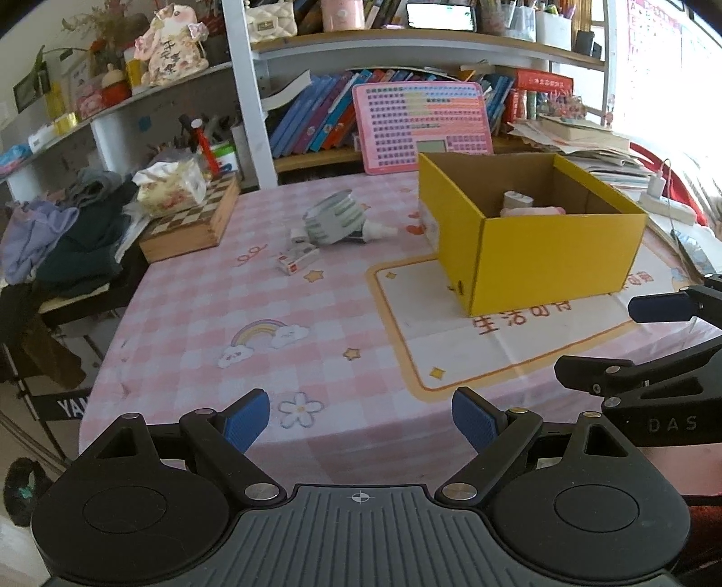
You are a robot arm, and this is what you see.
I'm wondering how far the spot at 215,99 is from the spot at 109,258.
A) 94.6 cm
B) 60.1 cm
B)
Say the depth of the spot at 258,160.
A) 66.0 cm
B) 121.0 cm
A)
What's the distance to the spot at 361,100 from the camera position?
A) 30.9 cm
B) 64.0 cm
B)
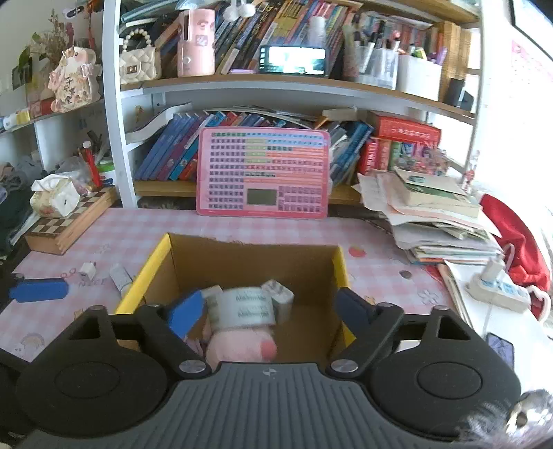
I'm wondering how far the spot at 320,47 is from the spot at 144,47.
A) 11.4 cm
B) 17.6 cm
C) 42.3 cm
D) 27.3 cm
C)
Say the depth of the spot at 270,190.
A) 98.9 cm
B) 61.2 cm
B)
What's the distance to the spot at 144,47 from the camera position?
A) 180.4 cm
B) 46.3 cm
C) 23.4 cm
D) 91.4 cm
B)
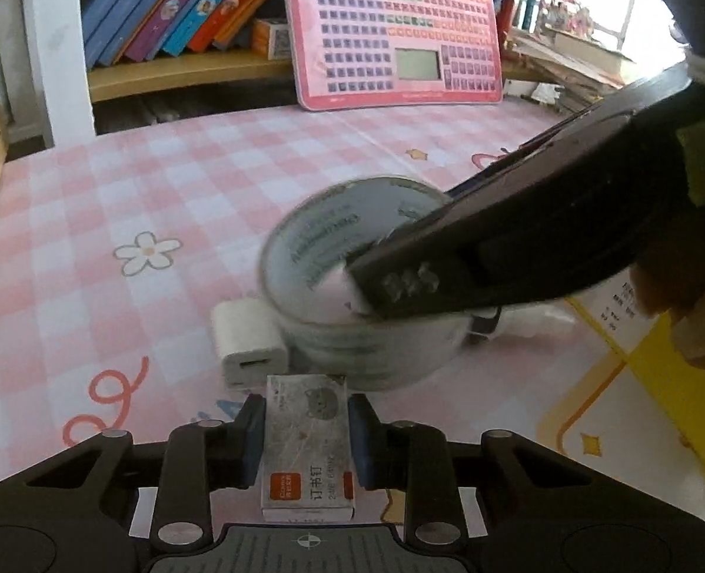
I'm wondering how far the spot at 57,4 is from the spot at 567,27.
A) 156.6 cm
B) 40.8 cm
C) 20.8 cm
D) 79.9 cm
D)
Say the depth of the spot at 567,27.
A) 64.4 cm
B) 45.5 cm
A)
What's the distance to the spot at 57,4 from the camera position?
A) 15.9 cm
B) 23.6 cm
B)
